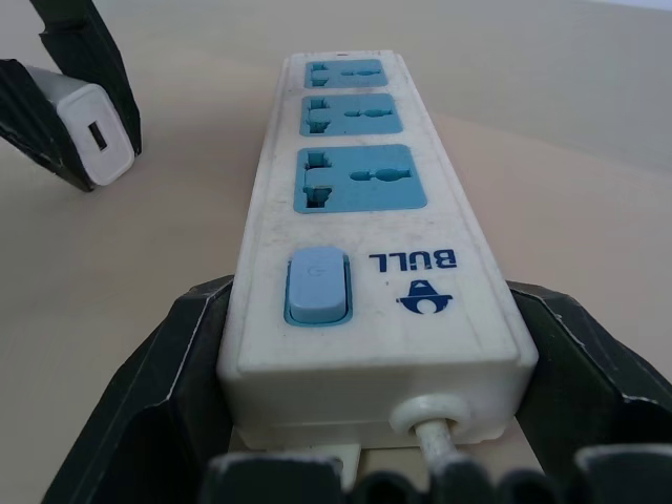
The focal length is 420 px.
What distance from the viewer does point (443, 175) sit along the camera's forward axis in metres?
0.111

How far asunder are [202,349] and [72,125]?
127mm

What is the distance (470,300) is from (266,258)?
0.042 m

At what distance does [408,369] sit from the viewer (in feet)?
0.226

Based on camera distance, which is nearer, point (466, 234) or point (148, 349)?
point (148, 349)

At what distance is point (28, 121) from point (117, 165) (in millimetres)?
36

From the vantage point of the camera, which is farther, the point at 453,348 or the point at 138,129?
the point at 138,129

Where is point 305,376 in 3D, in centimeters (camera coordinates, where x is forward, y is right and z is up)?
(6.9, -0.4, -2.1)

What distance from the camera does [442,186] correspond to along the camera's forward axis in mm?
107

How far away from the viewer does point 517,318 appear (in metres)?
0.074

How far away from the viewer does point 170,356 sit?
0.063 metres

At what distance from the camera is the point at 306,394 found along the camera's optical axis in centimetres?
7.2

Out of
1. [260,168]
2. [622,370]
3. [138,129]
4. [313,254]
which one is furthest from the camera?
[138,129]

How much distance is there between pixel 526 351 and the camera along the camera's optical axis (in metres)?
0.069

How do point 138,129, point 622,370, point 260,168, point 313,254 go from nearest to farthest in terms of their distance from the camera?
point 622,370
point 313,254
point 260,168
point 138,129

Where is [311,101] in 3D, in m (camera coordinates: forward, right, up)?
(0.152, -0.007, 0.055)

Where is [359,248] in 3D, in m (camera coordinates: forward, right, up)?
(0.089, 0.006, 0.001)

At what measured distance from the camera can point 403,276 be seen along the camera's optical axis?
3.22 inches

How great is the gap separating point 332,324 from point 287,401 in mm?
16

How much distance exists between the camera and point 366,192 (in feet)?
0.344

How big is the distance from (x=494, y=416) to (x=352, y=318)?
3.3cm

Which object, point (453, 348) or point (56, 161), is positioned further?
point (56, 161)
